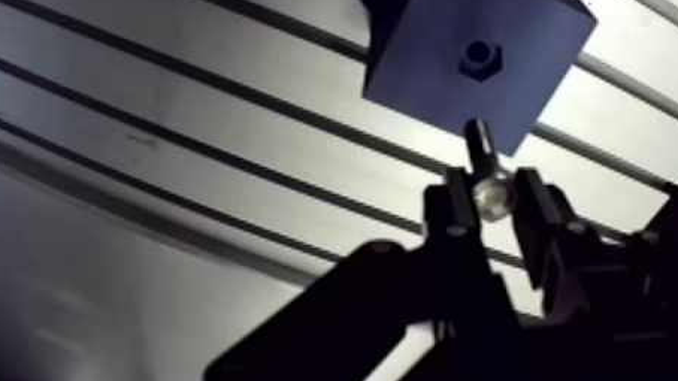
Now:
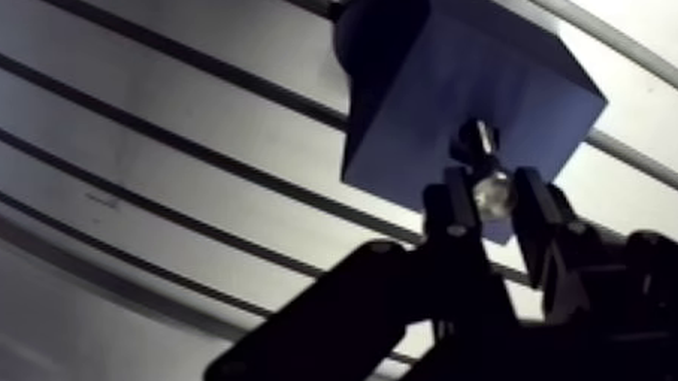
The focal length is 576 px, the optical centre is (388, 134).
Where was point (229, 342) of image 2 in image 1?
[260, 274]
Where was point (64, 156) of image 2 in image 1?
[106, 99]
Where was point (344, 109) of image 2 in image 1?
[364, 43]
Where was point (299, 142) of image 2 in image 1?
[324, 75]
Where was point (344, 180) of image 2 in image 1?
[365, 96]
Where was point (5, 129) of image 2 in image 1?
[49, 78]
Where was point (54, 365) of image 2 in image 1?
[93, 308]
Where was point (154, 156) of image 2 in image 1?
[191, 94]
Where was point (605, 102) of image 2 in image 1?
[596, 23]
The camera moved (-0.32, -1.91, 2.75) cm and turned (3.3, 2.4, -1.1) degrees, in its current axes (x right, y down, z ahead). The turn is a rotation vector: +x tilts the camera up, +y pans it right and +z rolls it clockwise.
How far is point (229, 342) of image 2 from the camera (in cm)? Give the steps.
Same point in image 1: (260, 274)
Lens distortion: too large to triangulate
Depth ≈ 35.3 cm
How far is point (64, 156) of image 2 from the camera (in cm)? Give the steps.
Same point in image 1: (106, 99)
Lens distortion: too large to triangulate
Depth ≈ 29.3 cm
